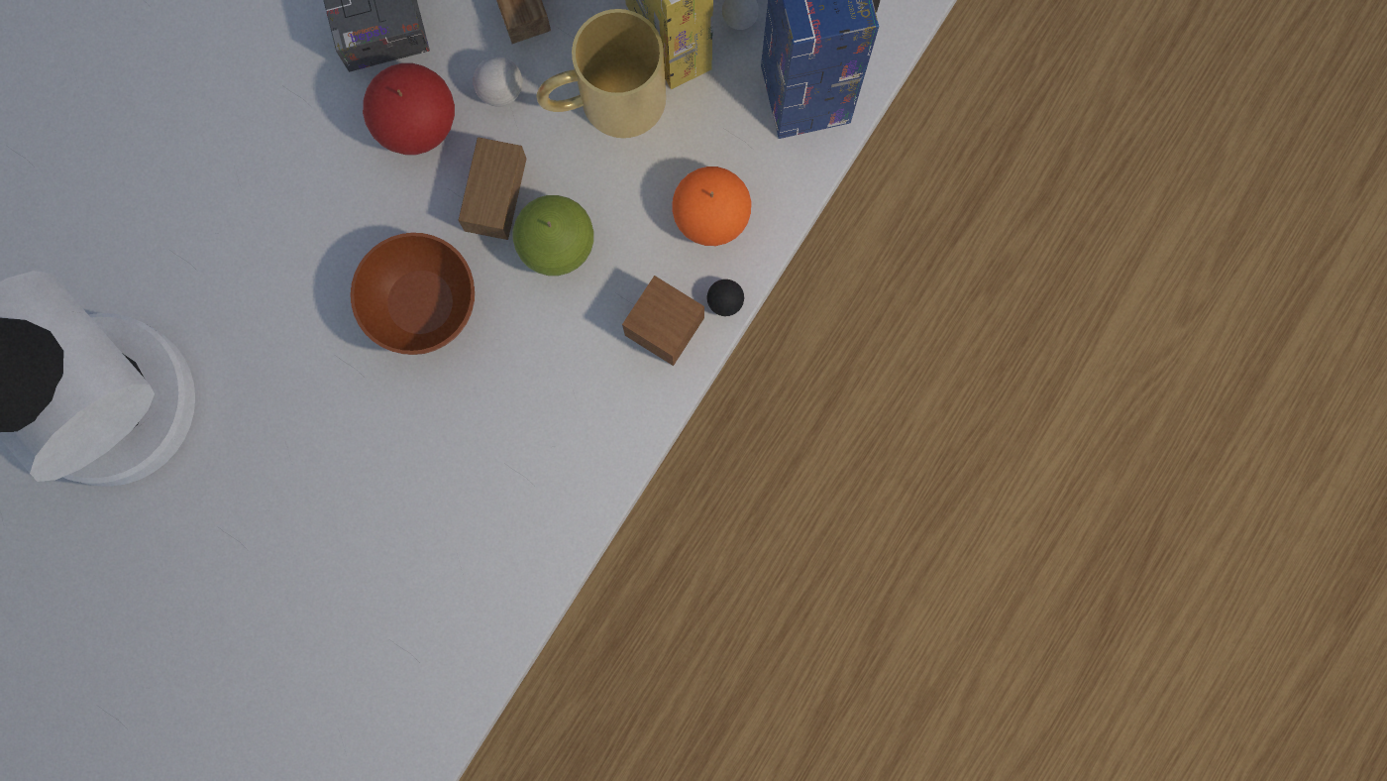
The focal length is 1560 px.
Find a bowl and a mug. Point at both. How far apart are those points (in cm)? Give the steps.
Bowl: at (412, 293), depth ≈ 134.6 cm
Mug: at (616, 67), depth ≈ 137.7 cm
Offset across the image ≈ 26.6 cm
Depth offset = 137.7 - 134.6 = 3.1 cm
Distance = √(offset across the image² + depth offset²) = √(26.6² + 3.1²) = 26.8 cm
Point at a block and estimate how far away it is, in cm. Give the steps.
Position in the image: (492, 188)
Edge pixels: (482, 234), (503, 142)
Size in pixels = √((503 - 482)² + (234 - 142)²) = 94 px
Actual size ≈ 8.1 cm
Depth = focal length × actual size / size in pixels = 1560 × 8.1 / 94 = 134.4 cm
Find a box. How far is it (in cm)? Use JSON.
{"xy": [815, 60], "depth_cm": 119.4}
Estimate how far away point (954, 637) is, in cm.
198.3
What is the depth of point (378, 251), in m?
1.32
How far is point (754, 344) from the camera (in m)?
2.04
